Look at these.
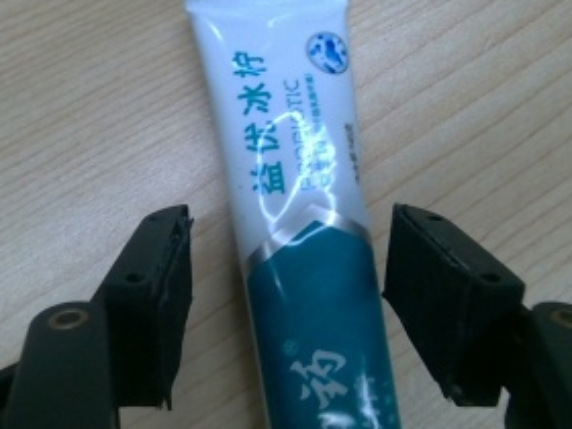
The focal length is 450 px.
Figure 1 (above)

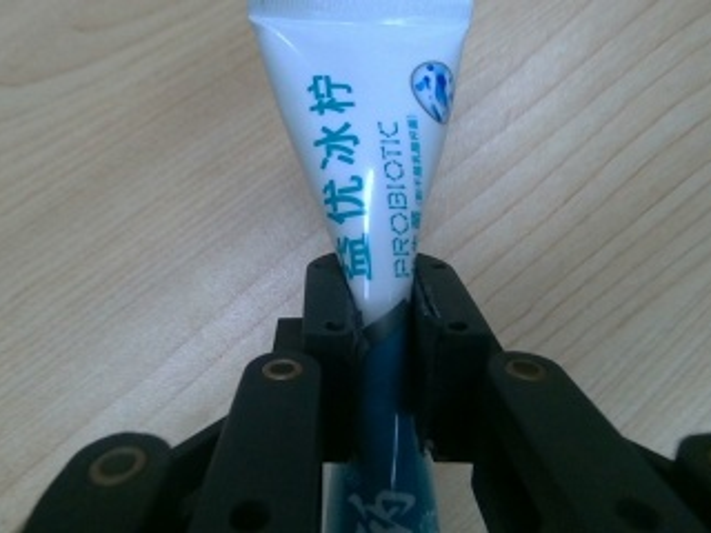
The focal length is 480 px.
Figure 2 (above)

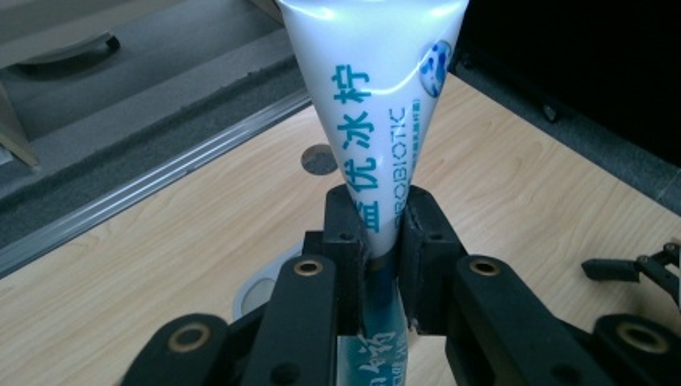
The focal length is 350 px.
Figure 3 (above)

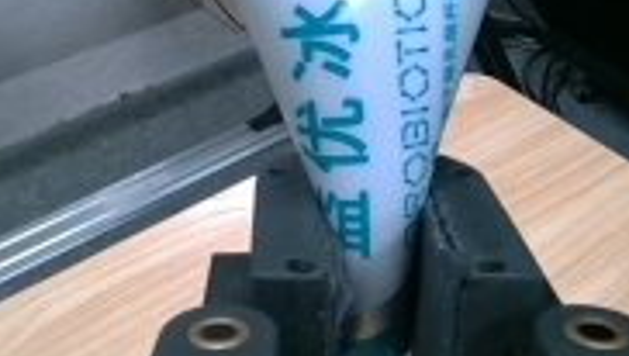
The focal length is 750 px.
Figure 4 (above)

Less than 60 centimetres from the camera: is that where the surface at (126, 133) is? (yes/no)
no
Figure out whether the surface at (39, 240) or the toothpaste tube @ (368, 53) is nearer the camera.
the toothpaste tube @ (368, 53)
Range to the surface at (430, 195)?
9.5 centimetres
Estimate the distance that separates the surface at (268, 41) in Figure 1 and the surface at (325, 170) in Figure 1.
3.8 centimetres
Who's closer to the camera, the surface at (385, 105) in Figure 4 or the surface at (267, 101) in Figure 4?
the surface at (385, 105) in Figure 4
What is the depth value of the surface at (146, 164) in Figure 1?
12.2 centimetres
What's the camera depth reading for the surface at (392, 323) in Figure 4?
9.5 centimetres
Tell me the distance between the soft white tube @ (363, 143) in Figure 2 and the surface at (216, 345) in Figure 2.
8.4 centimetres
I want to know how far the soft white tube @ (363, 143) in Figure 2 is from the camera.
8.4 centimetres
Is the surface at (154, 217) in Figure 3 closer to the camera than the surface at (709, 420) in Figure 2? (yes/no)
no
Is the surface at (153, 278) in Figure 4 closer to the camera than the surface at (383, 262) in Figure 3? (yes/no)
no
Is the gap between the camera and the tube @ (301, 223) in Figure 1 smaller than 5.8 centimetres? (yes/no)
no
